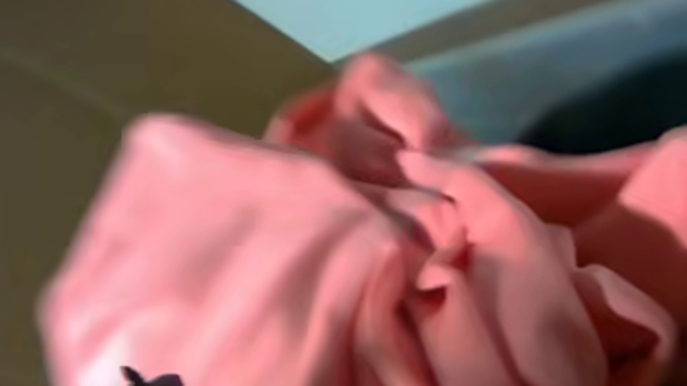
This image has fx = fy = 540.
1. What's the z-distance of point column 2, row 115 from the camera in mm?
Approx. 725mm.
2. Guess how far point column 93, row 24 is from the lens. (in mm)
Approx. 753mm.
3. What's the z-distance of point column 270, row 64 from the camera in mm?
Approx. 835mm.
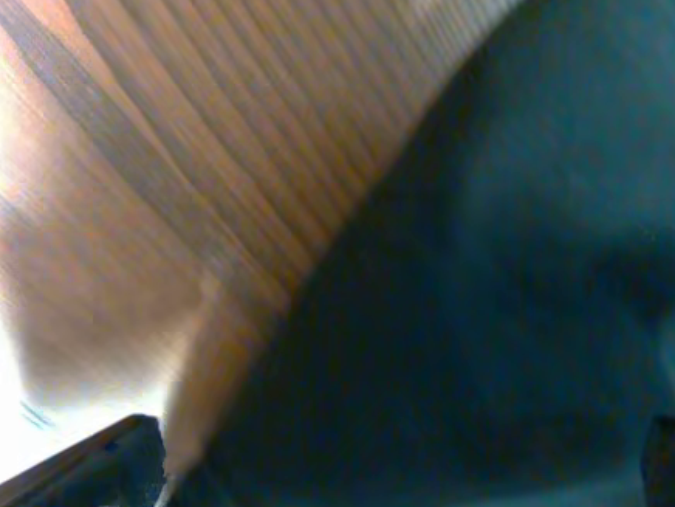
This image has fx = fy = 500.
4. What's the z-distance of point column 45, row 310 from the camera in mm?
Approx. 127mm.
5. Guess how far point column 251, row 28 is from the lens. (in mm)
Approx. 136mm.
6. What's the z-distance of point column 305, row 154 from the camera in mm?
Approx. 144mm.
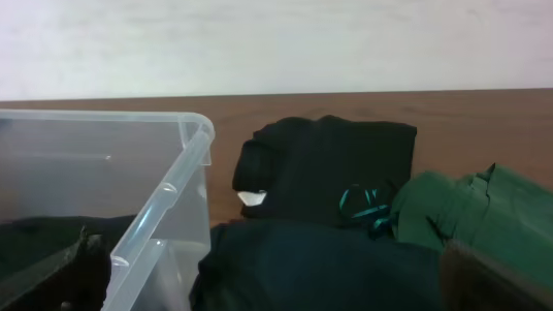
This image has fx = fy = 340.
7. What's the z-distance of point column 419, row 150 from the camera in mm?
Approx. 437mm.
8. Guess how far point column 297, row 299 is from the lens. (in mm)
Approx. 228mm.
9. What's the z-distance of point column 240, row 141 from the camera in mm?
Approx. 482mm.
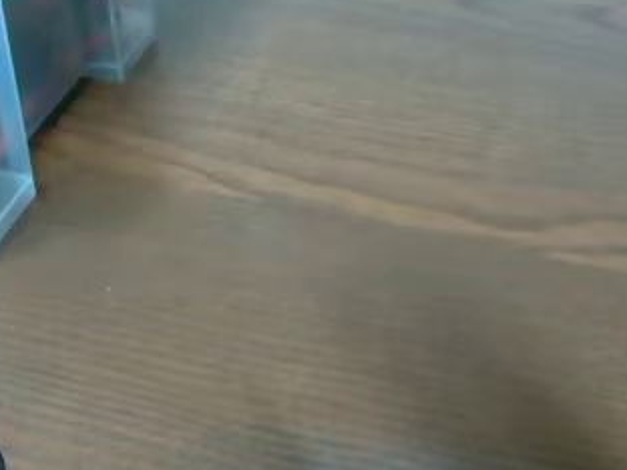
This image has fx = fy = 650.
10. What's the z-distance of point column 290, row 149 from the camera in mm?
Approx. 358mm.
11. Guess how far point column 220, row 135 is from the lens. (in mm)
Approx. 364mm.
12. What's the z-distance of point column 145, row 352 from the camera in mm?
Approx. 262mm.
